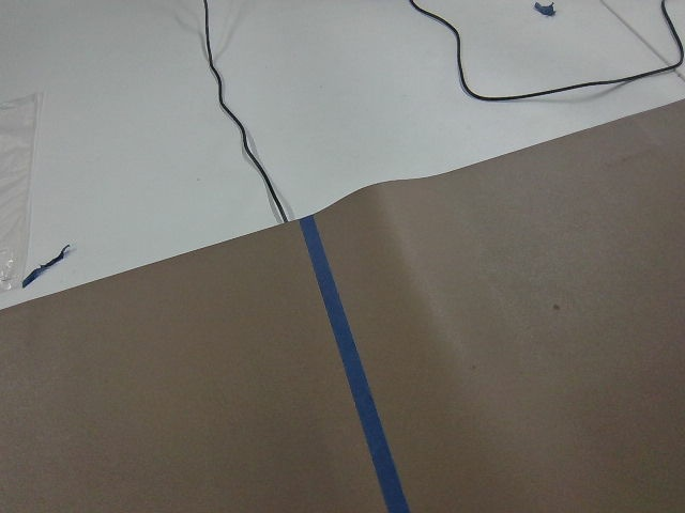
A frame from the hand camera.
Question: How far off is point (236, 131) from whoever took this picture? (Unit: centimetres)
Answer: About 54.9 cm

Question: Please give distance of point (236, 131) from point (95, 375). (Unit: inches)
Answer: About 12.8 in

